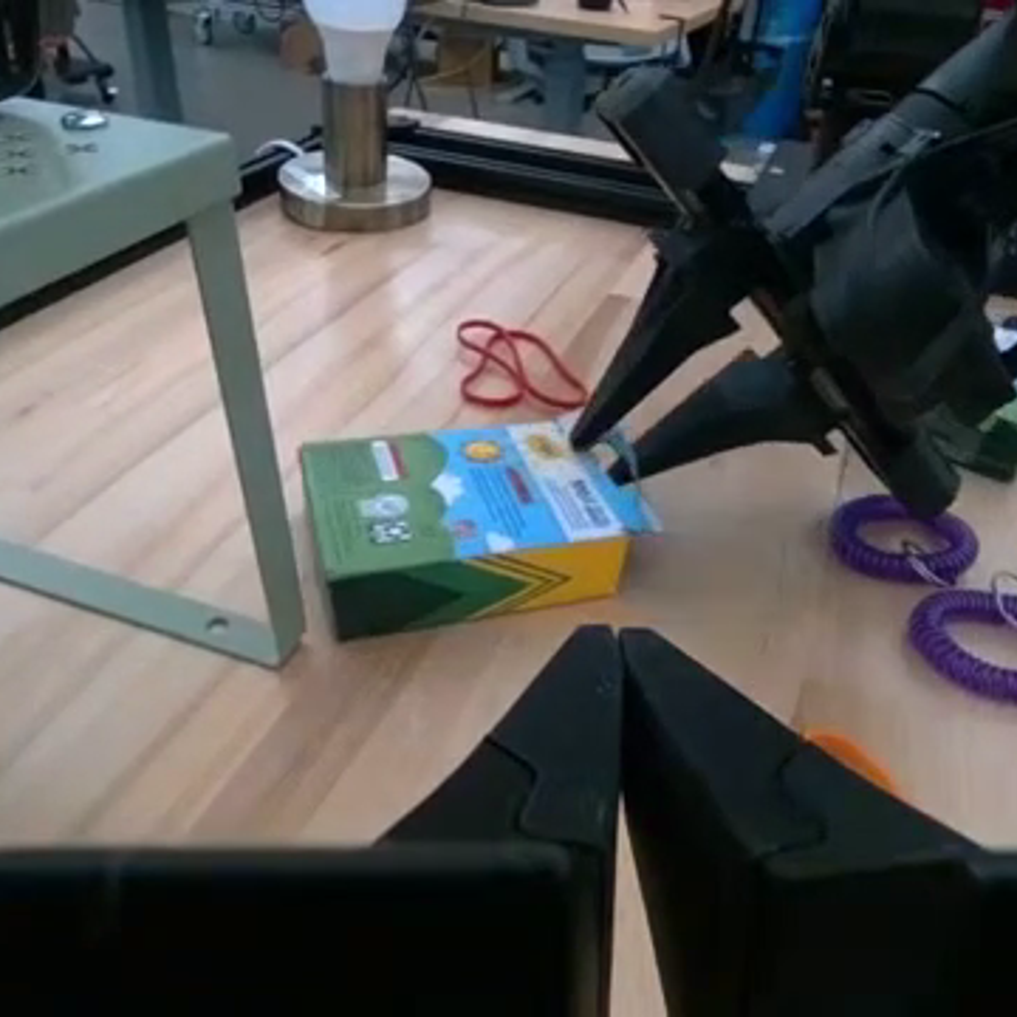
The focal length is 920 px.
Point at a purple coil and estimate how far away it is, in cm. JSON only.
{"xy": [871, 509], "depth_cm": 35.4}
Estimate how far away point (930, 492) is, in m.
0.32
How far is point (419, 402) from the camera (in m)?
0.41
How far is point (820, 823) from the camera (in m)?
0.06
